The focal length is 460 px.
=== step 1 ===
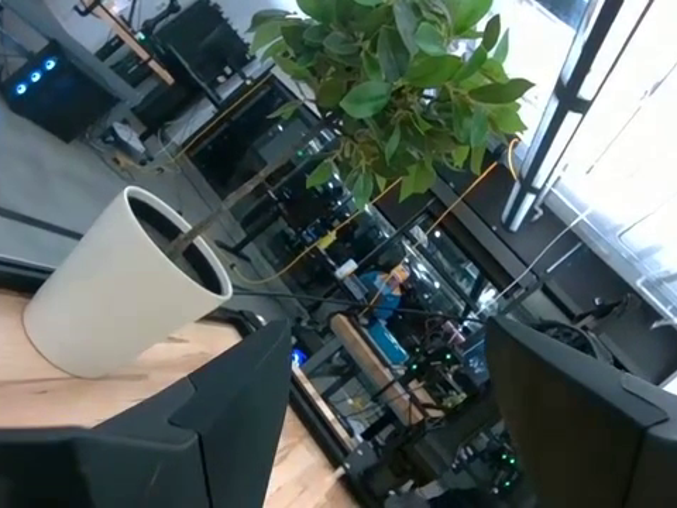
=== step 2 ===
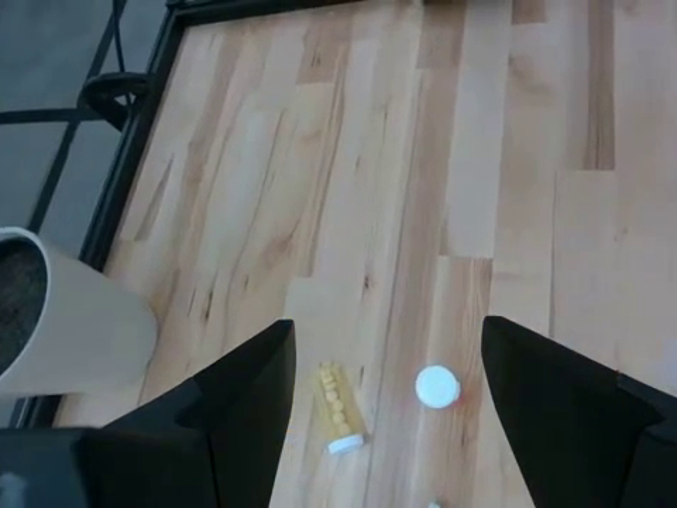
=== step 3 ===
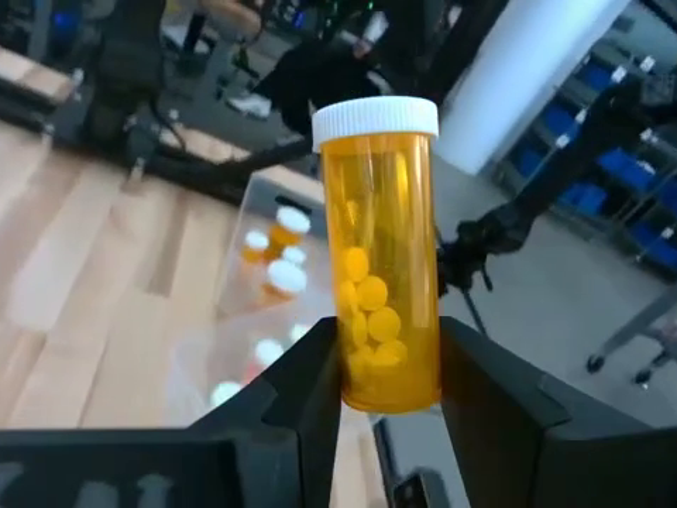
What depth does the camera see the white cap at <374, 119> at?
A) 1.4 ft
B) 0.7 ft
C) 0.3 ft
C) 0.3 ft
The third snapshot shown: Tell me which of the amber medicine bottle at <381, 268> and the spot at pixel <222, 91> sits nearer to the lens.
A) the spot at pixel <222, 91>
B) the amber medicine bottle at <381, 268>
B) the amber medicine bottle at <381, 268>
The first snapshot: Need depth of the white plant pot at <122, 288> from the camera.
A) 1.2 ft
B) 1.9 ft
A) 1.2 ft
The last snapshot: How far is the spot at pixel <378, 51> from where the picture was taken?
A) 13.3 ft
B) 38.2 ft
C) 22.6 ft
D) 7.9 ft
D) 7.9 ft
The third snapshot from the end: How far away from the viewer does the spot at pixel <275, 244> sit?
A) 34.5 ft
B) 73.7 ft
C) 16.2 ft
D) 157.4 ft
C) 16.2 ft
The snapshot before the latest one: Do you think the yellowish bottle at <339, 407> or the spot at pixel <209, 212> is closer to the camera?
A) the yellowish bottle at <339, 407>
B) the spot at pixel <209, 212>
A) the yellowish bottle at <339, 407>
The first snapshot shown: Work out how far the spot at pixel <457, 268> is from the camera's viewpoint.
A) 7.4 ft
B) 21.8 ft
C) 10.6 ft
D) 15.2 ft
D) 15.2 ft
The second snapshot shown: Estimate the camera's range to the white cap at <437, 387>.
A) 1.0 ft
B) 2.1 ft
A) 1.0 ft
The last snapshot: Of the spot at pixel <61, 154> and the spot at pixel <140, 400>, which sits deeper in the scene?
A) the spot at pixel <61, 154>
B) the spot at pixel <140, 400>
A) the spot at pixel <61, 154>
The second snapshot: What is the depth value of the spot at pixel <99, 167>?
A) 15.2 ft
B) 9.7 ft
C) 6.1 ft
C) 6.1 ft
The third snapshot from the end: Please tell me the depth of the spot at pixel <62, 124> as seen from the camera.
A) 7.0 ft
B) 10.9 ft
B) 10.9 ft
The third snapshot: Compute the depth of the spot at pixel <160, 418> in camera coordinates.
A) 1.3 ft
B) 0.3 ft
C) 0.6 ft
A) 1.3 ft
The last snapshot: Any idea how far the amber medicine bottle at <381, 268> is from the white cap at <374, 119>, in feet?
0.1 ft
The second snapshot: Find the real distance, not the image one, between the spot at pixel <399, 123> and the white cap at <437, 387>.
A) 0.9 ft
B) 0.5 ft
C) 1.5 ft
A) 0.9 ft
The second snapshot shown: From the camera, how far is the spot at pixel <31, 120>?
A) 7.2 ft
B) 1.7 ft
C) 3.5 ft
A) 7.2 ft
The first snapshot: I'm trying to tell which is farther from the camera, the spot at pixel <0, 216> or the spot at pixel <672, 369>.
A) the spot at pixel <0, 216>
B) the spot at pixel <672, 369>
B) the spot at pixel <672, 369>
